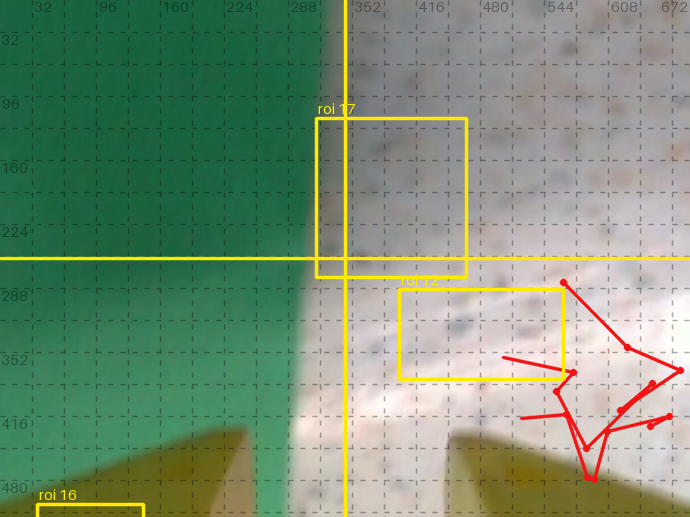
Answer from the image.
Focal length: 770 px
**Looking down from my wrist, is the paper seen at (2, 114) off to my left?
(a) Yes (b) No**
(a)

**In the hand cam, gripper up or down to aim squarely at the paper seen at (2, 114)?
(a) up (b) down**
(a)

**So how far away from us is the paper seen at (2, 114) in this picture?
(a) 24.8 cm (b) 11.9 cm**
(b)

